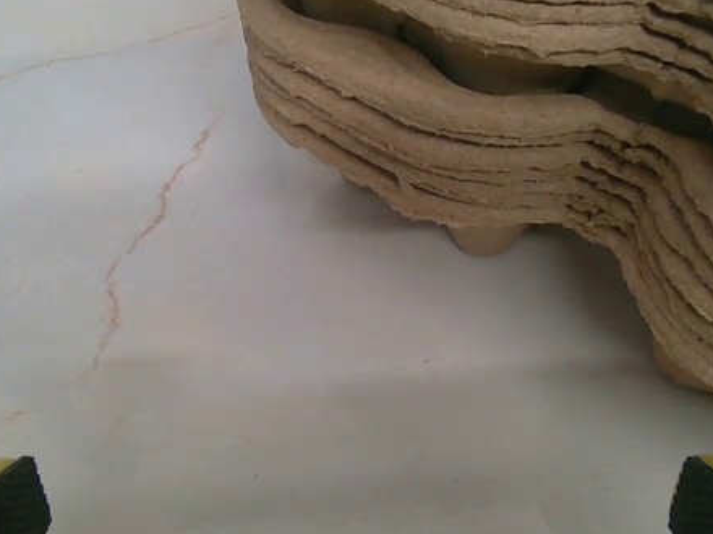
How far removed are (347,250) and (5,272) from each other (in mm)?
106

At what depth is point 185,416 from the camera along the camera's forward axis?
0.16 meters

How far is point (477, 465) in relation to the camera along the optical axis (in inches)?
5.93

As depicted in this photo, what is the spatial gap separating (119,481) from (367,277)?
3.28 inches

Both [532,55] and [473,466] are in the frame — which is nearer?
[532,55]

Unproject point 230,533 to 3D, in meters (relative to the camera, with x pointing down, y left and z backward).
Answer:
(0.061, 0.029, -0.145)

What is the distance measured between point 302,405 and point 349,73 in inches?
3.27

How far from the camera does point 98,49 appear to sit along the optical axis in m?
0.26

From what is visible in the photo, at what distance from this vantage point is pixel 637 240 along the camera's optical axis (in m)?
0.12

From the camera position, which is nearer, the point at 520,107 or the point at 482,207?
the point at 520,107

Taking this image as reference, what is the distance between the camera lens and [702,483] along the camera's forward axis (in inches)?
3.45

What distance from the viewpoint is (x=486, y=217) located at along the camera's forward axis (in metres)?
0.14

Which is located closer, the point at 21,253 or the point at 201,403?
the point at 201,403

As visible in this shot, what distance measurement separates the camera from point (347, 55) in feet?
0.40

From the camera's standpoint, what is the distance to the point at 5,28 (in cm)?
27.2

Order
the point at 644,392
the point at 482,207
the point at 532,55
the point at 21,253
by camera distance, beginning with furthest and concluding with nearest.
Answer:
the point at 21,253
the point at 644,392
the point at 482,207
the point at 532,55

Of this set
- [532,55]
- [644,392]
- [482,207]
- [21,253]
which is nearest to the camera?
[532,55]

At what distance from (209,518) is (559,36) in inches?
4.91

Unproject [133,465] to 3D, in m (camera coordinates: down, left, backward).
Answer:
(0.049, 0.055, -0.156)

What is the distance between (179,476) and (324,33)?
0.11m

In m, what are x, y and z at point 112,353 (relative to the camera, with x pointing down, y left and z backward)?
(0.024, 0.067, -0.174)

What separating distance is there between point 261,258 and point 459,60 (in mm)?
95

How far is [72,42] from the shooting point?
262mm
